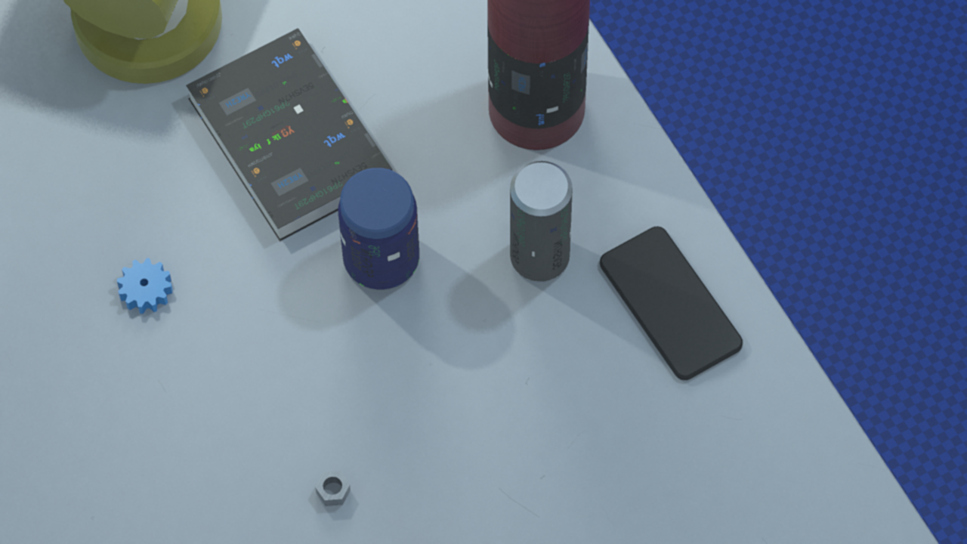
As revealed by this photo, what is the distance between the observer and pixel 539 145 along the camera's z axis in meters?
2.83

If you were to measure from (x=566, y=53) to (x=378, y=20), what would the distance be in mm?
266

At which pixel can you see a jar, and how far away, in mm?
[378, 229], 2680 mm

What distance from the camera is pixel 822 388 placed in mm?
2733

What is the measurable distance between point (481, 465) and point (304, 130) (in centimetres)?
35.4

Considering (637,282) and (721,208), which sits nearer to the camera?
(637,282)

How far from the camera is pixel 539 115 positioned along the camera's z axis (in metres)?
2.78

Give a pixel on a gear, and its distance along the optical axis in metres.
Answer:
(140, 292), 2.764 metres

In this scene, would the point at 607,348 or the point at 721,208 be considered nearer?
the point at 607,348

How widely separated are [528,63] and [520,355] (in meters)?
0.26

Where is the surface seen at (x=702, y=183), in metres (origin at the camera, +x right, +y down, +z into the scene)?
(0.268, -0.108, 3.849)

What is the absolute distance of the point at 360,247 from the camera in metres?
2.71

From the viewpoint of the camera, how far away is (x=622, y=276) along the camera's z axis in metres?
2.77

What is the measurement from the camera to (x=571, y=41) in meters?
2.69

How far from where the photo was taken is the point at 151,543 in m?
2.67

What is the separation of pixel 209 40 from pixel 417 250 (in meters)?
0.29

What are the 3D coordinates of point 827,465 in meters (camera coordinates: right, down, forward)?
(0.295, 0.166, 2.701)

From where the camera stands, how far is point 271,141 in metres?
2.82

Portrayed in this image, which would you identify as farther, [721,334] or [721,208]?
[721,208]
